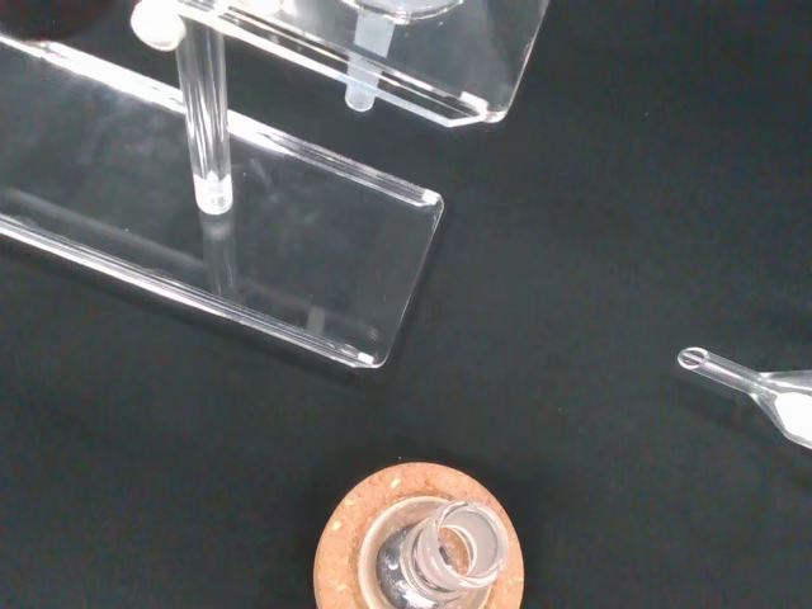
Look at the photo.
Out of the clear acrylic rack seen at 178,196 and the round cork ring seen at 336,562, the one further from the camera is the clear acrylic rack.
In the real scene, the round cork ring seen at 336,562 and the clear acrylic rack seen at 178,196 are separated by 18.0 cm, point to point.
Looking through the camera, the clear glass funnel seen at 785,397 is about 36.3 cm away.
